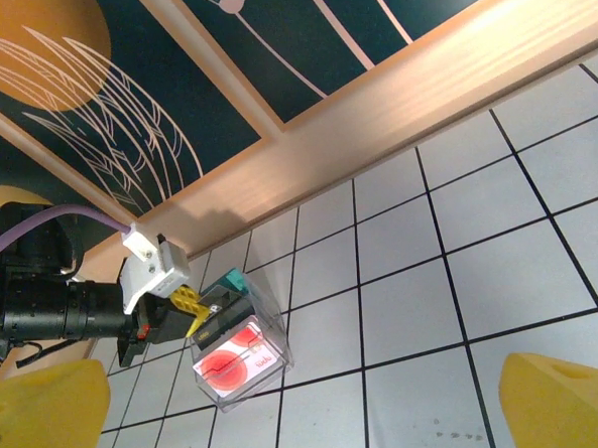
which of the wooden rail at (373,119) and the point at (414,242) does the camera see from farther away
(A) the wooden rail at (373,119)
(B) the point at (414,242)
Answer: A
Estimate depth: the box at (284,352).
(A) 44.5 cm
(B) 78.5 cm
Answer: A
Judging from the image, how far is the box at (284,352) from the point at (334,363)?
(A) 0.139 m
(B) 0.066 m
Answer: B
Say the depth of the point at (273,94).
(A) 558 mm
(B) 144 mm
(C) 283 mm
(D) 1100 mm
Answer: A
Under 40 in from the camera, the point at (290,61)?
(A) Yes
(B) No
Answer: A
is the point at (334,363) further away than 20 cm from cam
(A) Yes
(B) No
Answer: A
